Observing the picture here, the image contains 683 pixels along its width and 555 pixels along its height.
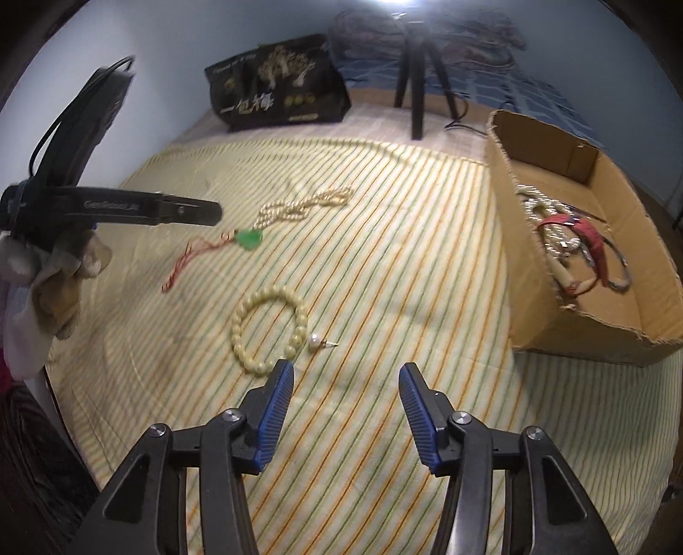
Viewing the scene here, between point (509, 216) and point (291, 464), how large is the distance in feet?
0.72

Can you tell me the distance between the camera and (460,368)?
5.65 inches

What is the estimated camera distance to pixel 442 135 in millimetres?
288

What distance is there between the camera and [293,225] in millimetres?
221

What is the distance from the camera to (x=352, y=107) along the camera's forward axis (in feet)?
1.19

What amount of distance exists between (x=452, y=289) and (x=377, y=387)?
83 mm

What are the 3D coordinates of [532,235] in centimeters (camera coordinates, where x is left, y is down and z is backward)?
(-10.0, -3.3, -11.0)

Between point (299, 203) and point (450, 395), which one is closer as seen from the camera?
point (450, 395)

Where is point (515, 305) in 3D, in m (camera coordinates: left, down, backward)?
(-0.112, 0.005, -0.144)

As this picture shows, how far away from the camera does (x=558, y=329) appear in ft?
0.32

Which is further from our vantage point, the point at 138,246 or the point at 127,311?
the point at 138,246

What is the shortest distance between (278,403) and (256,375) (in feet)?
0.28

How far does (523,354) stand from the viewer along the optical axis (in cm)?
13.9

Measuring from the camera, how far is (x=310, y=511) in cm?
11.2

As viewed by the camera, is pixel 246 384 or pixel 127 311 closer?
pixel 246 384

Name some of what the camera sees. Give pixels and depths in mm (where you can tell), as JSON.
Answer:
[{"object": "cardboard box", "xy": [534, 273], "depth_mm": 111}, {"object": "pearl earring", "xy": [318, 342], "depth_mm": 163}, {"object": "pendant", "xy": [250, 238], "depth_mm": 221}, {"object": "cream bead bracelet", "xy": [269, 331]}]

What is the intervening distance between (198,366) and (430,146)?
33.4 centimetres

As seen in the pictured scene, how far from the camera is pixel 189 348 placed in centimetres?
17.6
